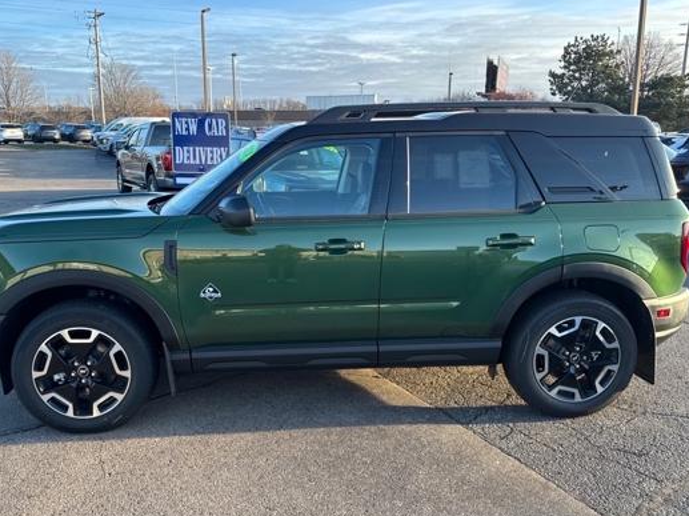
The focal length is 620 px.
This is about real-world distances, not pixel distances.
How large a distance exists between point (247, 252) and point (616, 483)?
2340mm

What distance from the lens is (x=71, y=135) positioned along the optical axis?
5125cm

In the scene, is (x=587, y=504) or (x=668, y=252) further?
(x=668, y=252)

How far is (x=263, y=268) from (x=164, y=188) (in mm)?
9354

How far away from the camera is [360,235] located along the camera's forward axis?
367 centimetres

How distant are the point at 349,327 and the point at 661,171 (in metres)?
2.22

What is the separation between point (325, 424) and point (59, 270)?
1.85 meters

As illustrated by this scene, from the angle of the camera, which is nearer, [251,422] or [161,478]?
[161,478]

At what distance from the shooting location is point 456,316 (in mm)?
3833

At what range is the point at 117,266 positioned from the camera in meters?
3.52

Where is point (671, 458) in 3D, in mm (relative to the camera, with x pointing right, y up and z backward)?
(1833, -1124, -3557)

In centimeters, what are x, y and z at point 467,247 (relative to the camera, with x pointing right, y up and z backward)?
(73, 6, -374)

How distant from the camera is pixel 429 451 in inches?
140

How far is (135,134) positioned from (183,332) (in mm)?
13532

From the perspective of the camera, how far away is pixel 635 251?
390cm

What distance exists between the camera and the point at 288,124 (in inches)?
156

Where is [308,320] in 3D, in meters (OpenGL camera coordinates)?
(-0.22, -0.38, -3.71)

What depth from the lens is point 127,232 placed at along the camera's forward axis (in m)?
3.56

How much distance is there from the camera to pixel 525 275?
3.82 metres

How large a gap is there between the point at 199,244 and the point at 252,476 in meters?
1.32
